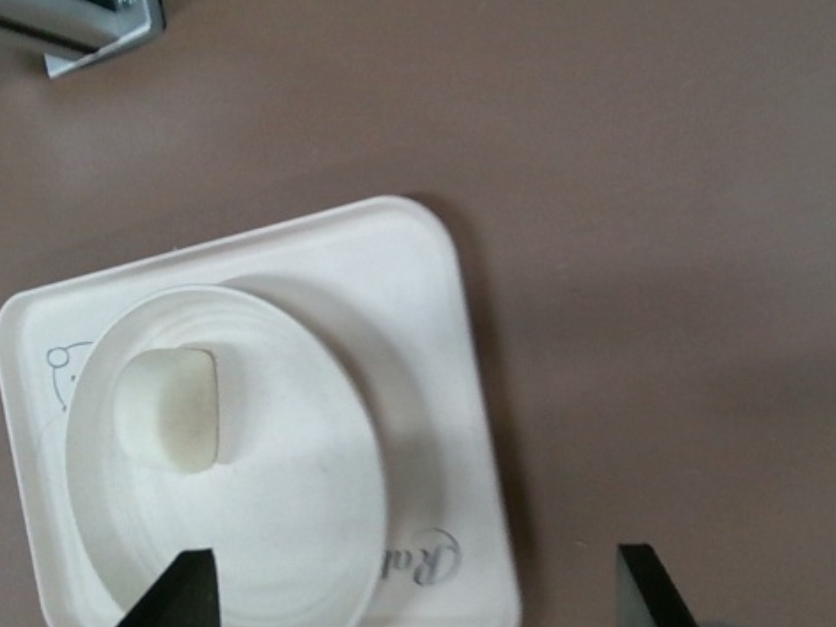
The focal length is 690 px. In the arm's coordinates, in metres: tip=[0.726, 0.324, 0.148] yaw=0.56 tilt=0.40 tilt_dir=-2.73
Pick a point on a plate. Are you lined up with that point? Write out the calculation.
Plate: at (291, 509)
Where the gripper would land: (562, 429)
Gap right in the picture ~ -0.138 m
Gap up in the picture ~ -0.050 m
Picture right, in the arm's axes = (cos(yaw), sin(yaw)) = (cos(0.56), sin(0.56)) = (0.847, 0.531)
Picture up, in the arm's axes = (-sin(yaw), cos(yaw)) = (-0.531, 0.847)
Move = gap right * picture right + gap up * picture up = -0.138 * (0.847, 0.531) + (-0.050) * (-0.531, 0.847) = (-0.090, -0.116) m
Goal = tip + move = (0.726, 0.324) + (-0.090, -0.116) = (0.636, 0.208) m
Length of the move = sqrt((-0.090)**2 + (-0.116)**2) = 0.147 m
Lined up (within 0.02 m)? 0.147 >= 0.02, so no
